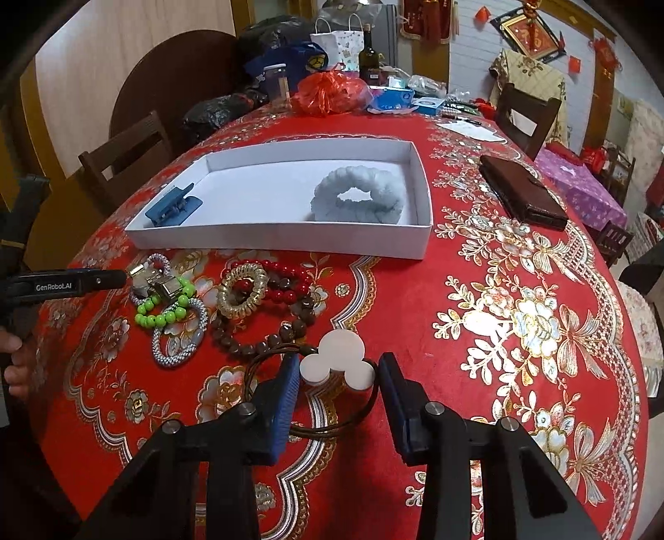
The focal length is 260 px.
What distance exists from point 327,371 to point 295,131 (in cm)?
54.2

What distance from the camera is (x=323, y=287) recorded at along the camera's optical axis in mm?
188

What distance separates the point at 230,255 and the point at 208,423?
17.7 cm

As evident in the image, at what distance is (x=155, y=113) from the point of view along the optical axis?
0.620 meters

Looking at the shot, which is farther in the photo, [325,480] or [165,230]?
[165,230]

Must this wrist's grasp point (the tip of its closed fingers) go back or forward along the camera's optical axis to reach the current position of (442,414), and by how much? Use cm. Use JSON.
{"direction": "back", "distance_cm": 5.8}

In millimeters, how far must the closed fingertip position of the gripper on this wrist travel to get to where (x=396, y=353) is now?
43

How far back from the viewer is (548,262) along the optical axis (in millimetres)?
186

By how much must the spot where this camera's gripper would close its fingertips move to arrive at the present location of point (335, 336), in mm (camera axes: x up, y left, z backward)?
(15, 0, -2)

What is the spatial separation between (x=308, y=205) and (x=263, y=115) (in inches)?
27.05

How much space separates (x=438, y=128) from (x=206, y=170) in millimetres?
495

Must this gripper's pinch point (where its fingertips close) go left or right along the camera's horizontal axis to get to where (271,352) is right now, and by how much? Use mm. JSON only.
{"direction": "left", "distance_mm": 39}

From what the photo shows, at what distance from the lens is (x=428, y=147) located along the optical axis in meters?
0.369

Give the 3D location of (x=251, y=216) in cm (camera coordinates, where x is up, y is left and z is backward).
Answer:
(8.4, 8.7, -25.4)

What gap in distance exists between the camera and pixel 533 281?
173 millimetres

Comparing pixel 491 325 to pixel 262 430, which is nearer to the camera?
pixel 262 430

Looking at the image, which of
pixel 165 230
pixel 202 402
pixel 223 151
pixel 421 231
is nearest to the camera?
pixel 202 402

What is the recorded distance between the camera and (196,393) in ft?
0.463

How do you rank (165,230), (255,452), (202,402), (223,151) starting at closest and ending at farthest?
(255,452) < (202,402) < (165,230) < (223,151)

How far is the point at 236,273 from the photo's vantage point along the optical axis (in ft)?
0.573

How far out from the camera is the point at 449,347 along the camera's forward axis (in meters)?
0.148

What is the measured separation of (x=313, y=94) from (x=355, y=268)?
0.631 m

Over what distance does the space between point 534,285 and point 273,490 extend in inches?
9.54

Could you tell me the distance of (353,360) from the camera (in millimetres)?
123

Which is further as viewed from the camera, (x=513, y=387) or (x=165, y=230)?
(x=165, y=230)

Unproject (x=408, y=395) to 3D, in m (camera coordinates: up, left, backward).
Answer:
(-0.036, -0.027, -0.085)

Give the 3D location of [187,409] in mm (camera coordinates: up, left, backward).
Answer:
(-74, 94, -133)
